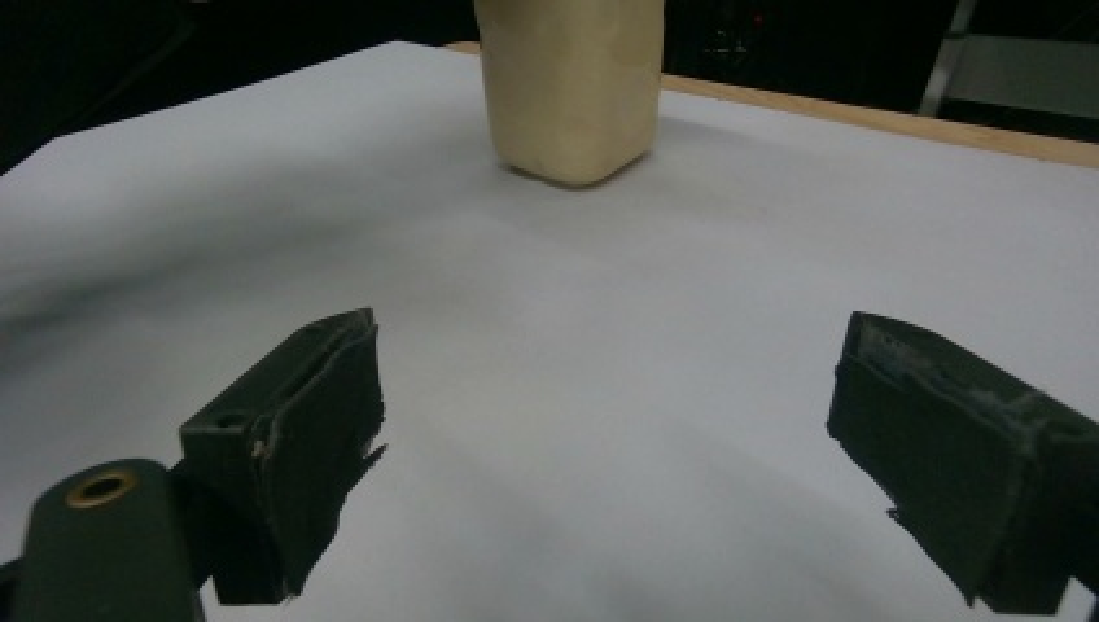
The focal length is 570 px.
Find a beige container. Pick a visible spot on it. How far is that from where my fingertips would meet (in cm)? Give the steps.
Where the fingertips would meet: at (593, 343), depth ≈ 11.2 cm
Beige container: at (571, 50), depth ≈ 27.1 cm
Forward = object depth − fingertip depth = 27.1 − 11.2 = 15.9 cm
Right of the fingertips ≈ 0.2 cm
Down from the fingertips ≈ -13.2 cm
Total distance = √(forward² + right² + down²) = √(15.9² + 0.2² + (-13.2)²) = 20.7 cm
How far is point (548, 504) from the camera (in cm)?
16.9
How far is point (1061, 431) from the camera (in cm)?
6.0
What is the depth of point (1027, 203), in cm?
28.3
